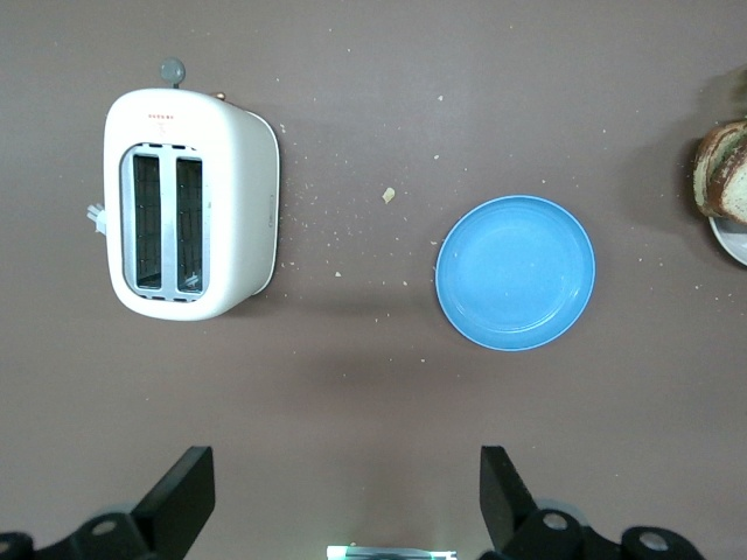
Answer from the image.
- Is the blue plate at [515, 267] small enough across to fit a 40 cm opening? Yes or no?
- yes
